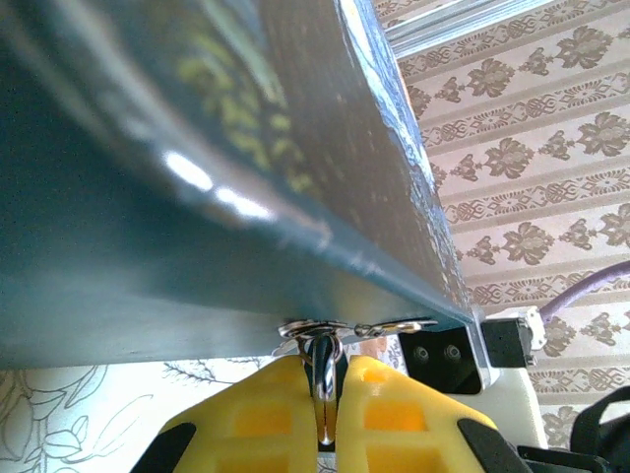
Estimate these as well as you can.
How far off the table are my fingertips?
The tips are 5.5 centimeters up.

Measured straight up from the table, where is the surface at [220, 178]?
Its height is 7.7 centimeters.

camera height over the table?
It's 9.6 centimeters up.

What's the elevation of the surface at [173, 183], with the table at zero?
Its height is 7.4 centimeters.

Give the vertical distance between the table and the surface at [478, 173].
It's 8.7 centimeters up.

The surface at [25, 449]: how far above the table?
Its height is 0.0 centimeters.

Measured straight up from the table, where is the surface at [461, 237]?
It's 4.8 centimeters up.

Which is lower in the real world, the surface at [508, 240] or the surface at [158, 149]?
The surface at [158, 149] is lower.

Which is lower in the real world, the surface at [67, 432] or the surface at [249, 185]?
The surface at [67, 432] is lower.

